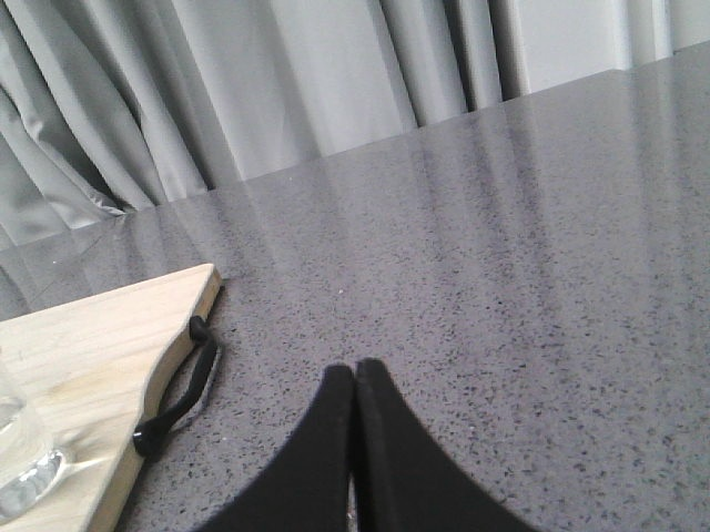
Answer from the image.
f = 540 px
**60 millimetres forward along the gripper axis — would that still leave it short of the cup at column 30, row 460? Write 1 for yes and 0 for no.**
1

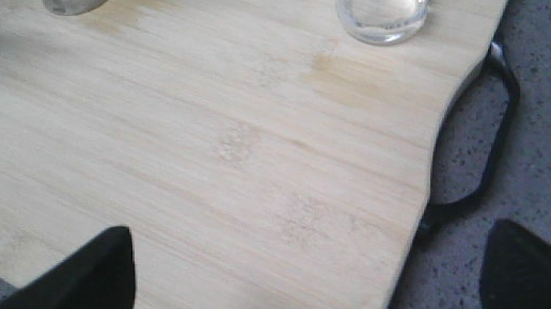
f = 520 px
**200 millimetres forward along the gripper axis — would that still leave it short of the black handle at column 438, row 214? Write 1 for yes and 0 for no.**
0

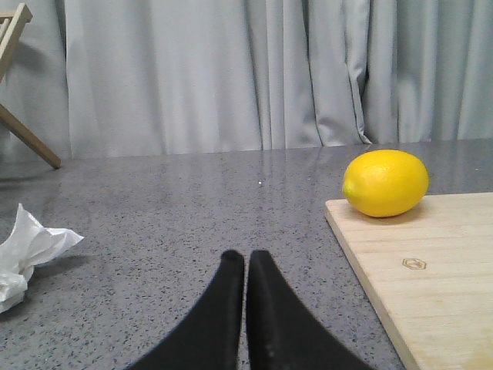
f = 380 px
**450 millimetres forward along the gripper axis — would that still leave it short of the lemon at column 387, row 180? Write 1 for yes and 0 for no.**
0

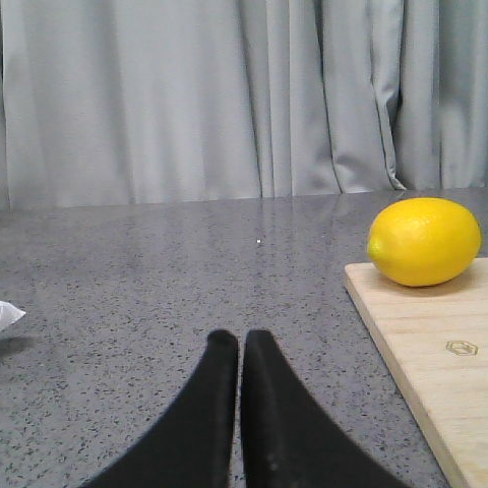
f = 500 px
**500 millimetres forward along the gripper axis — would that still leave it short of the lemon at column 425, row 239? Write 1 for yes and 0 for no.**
0

